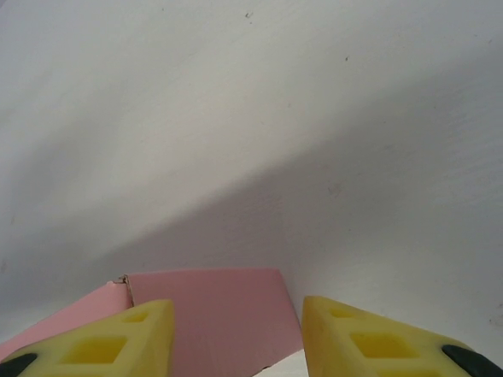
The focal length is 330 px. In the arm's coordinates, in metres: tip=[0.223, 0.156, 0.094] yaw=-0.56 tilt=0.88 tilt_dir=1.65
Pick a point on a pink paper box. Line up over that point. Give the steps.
Pink paper box: at (238, 326)
Spot straight below the gripper: (337, 287)
Offset right in the image ≈ -0.023 m
Offset up in the image ≈ -0.012 m
Image right, in the arm's axes = (cos(yaw), sin(yaw)) = (cos(-0.56), sin(-0.56)) = (0.847, -0.531)
Image up, in the arm's axes = (-sin(yaw), cos(yaw)) = (0.531, 0.847)
Move = offset right × image right + offset up × image up = -0.023 × (0.847, -0.531) + (-0.012) × (0.531, 0.847) = (-0.026, 0.002) m
New position = tip + move = (0.223, 0.156) + (-0.026, 0.002) = (0.197, 0.158) m
Distance to move = √((-0.026)² + 0.002²) = 0.026 m
Lined up to begin with (within 0.02 m)? 0.026 ≥ 0.02, so no
